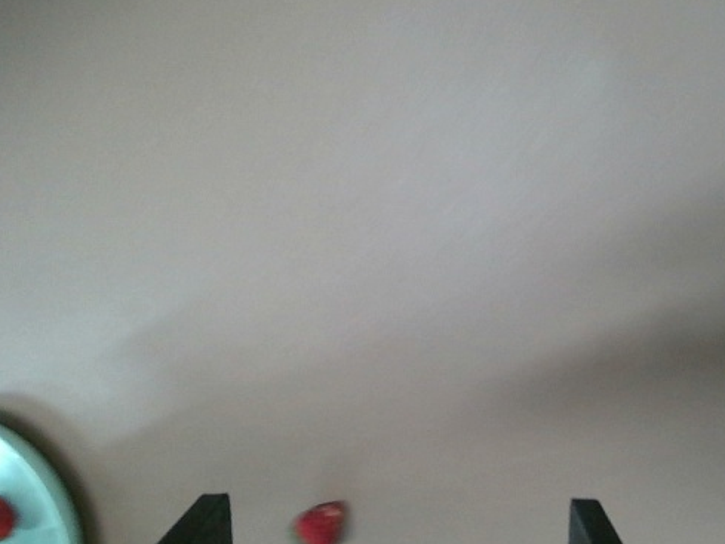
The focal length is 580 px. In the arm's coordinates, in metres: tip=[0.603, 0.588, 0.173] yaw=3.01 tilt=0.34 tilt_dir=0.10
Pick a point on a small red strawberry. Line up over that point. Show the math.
Small red strawberry: pixel (318, 526)
Spot straight below the gripper: (518, 352)
Error right in the image ≈ -0.122 m
Error up in the image ≈ -0.119 m
Image right, in the arm's axes = (cos(yaw), sin(yaw)) = (cos(3.01), sin(3.01)) = (-0.991, 0.131)
Image up, in the arm's axes = (-sin(yaw), cos(yaw)) = (-0.131, -0.991)
Move = error right × image right + error up × image up = -0.122 × (-0.991, 0.131) + (-0.119) × (-0.131, -0.991) = (0.136, 0.102) m
Goal = tip + move = (0.603, 0.588) + (0.136, 0.102) = (0.739, 0.690) m
Distance to move = √(0.136² + 0.102²) = 0.170 m
Lined up before moving (within 0.02 m)? 0.170 ≥ 0.02, so no
